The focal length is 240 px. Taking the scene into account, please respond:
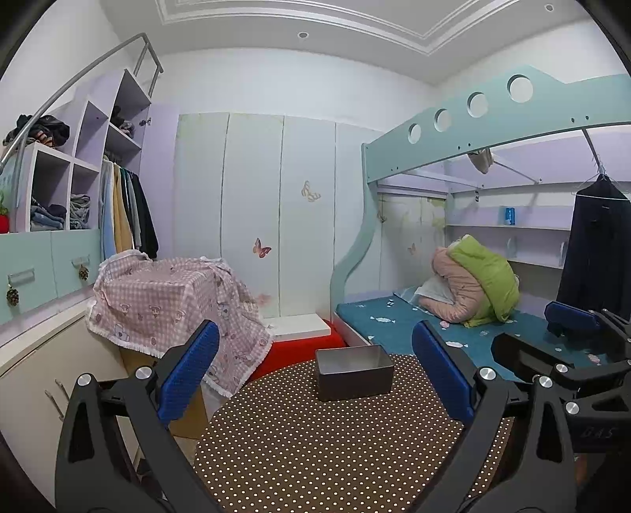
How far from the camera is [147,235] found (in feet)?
3.896

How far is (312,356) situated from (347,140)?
1552 mm

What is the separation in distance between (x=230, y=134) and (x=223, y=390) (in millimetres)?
1534

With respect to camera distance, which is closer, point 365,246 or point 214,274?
point 214,274

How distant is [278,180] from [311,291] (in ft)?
2.660

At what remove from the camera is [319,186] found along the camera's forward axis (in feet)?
5.515

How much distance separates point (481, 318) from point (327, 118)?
1.774 metres

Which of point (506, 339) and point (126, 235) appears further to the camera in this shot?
point (126, 235)

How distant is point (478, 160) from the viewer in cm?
84.9

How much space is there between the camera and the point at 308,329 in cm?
145.8

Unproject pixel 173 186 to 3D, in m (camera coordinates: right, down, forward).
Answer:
(-0.956, -0.457, 1.383)

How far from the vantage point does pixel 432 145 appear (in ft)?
3.343

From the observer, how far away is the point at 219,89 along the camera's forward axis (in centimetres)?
139.0

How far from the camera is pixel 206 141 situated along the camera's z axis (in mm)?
1418

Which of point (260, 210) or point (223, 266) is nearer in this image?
point (223, 266)

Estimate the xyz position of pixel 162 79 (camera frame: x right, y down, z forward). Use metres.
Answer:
(-1.187, -1.347, 1.220)

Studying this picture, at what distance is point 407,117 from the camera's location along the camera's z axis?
1876 mm

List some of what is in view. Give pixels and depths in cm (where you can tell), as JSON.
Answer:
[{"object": "pink checked cloth", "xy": [170, 299], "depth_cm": 77.9}, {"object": "dark coat", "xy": [591, 252]}, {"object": "grey metal box", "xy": [354, 371]}, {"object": "brown dotted cloth", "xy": [315, 446], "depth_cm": 28.0}]
